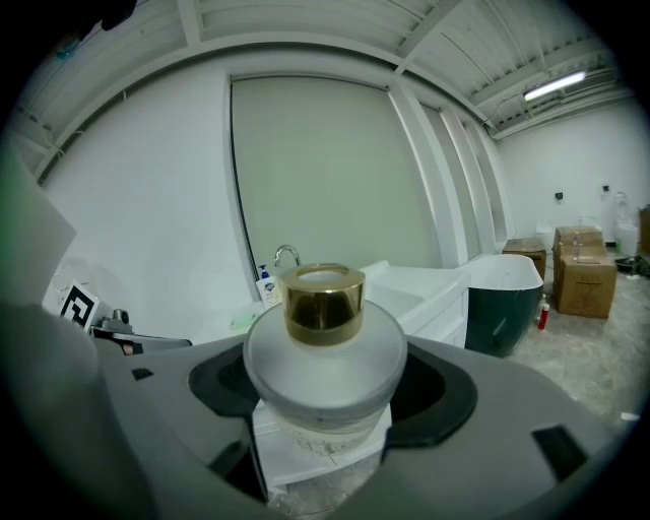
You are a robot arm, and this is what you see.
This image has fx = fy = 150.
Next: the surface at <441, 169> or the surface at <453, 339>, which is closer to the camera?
the surface at <453, 339>
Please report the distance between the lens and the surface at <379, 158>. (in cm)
around 108.8 centimetres
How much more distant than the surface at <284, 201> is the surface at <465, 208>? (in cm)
around 53.0 centimetres
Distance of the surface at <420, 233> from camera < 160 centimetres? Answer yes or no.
yes
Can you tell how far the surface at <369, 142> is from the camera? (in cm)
around 106.3 centimetres
